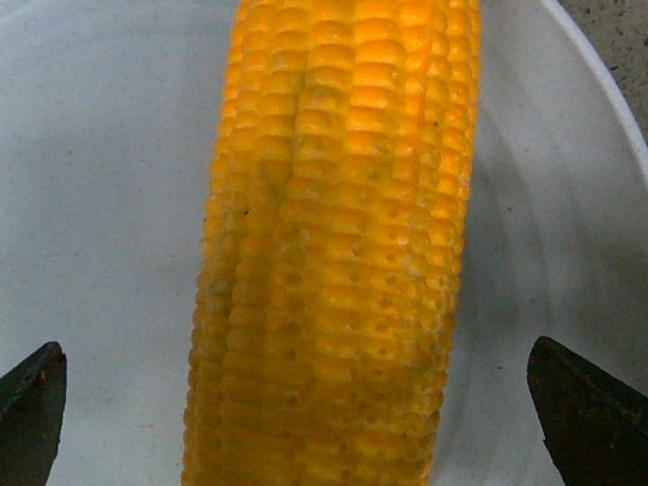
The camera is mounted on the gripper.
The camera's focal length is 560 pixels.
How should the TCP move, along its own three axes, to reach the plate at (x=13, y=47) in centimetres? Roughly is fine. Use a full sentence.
The hand-frame displacement from the fingertips to the plate at (x=13, y=47) is 7 centimetres to the left, 4 centimetres up and 8 centimetres forward.
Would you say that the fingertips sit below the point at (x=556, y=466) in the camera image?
No.
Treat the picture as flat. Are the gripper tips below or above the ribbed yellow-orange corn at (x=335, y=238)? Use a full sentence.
The gripper tips appear below the ribbed yellow-orange corn at (x=335, y=238) in the picture.
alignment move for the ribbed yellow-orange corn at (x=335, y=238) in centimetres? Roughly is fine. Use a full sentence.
In its own frame, the gripper should go toward the ribbed yellow-orange corn at (x=335, y=238) by 1 centimetre to the right and 2 centimetres up.
